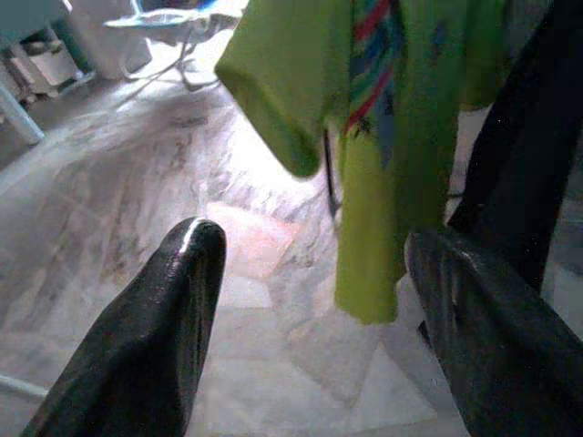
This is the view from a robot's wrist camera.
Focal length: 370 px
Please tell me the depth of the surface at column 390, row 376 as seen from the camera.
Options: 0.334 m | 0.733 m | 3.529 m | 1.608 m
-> 0.733 m
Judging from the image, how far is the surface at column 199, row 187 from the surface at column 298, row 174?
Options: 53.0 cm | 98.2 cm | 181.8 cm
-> 98.2 cm
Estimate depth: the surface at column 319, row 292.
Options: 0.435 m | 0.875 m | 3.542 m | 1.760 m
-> 0.875 m
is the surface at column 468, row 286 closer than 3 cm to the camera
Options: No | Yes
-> No
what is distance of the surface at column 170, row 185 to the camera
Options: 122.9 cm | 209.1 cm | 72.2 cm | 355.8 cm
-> 122.9 cm
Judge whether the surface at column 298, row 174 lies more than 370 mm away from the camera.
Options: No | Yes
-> No
